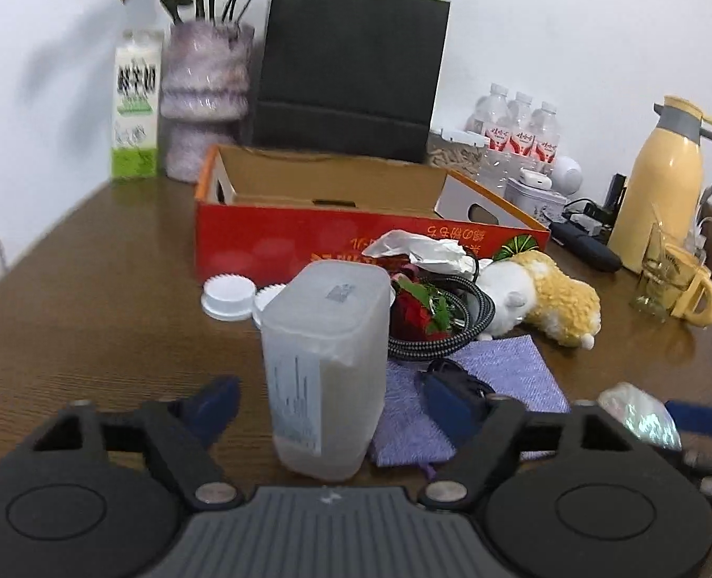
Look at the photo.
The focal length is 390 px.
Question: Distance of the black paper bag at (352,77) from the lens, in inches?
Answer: About 19.2 inches.

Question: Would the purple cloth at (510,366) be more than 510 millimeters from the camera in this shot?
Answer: No.

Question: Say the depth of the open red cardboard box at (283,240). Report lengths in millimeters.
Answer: About 286 millimeters.

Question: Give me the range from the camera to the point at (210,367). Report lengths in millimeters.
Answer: About 221 millimeters.

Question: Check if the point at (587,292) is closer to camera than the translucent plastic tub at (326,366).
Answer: No.

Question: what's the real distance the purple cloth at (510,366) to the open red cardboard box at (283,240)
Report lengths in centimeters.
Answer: About 18.6 centimeters.

